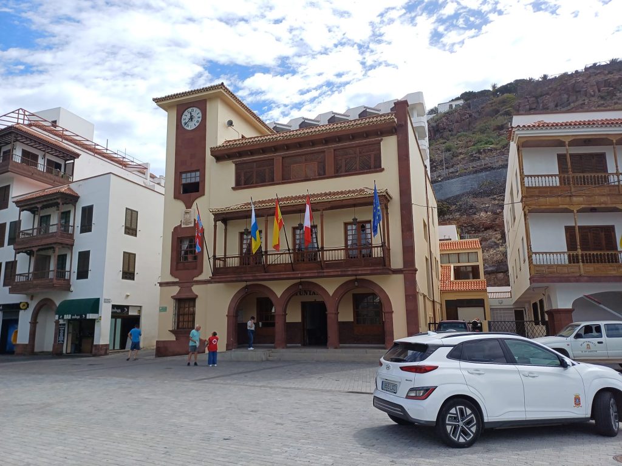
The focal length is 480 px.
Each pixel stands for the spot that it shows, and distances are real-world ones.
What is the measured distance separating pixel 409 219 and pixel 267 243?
7312 millimetres

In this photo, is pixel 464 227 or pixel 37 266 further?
pixel 464 227

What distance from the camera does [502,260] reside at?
189 ft

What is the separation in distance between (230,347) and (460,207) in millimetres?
55910

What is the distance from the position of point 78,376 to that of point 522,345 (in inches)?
621

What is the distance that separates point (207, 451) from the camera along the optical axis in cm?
676

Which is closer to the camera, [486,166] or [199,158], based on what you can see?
[199,158]

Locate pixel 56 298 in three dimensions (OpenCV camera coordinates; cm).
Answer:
(-1707, 443, 3194)

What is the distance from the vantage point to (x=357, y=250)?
74.9 feet

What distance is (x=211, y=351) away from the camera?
19.6 metres

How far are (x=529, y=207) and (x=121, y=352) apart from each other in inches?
1014

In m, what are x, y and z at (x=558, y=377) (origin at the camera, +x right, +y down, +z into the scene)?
(3.77, 2.20, 7.24)

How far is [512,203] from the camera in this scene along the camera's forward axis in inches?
1095

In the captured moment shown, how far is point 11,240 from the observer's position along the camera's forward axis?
35.2 meters

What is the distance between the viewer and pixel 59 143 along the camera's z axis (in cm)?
3716

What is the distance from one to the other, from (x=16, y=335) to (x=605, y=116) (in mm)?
39759

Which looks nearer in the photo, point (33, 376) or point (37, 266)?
point (33, 376)

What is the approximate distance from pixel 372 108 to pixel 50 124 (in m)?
41.1

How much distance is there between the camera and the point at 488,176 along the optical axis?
7525 cm

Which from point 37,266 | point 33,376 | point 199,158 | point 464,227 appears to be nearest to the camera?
point 33,376

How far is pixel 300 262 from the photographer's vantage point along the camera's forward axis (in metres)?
23.4

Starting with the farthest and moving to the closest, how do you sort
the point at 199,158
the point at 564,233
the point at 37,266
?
the point at 37,266
the point at 199,158
the point at 564,233

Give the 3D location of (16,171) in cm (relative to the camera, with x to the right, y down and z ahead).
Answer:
(-2149, -450, 3472)
